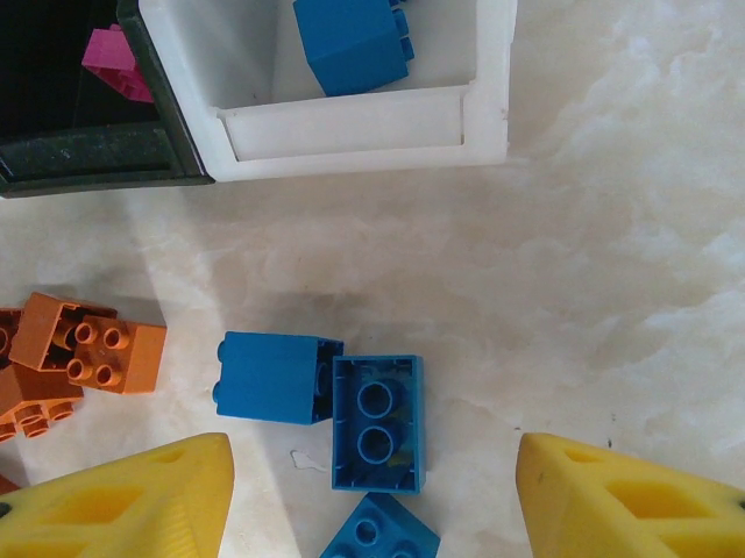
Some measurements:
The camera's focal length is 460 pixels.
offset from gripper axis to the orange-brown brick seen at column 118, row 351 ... 11.3 centimeters left and 4.2 centimeters down
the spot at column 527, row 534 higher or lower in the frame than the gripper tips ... lower
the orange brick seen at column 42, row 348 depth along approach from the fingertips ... 9.7 centimeters
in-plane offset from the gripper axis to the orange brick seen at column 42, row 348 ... 14.4 centimeters left and 3.8 centimeters down
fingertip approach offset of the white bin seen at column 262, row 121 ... 11.5 centimeters
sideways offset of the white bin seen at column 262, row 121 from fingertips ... 4.2 centimeters left
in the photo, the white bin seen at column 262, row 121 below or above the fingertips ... above
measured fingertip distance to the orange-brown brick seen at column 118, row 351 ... 15.6 centimeters
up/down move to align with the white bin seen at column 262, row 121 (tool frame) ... 5.3 centimeters up
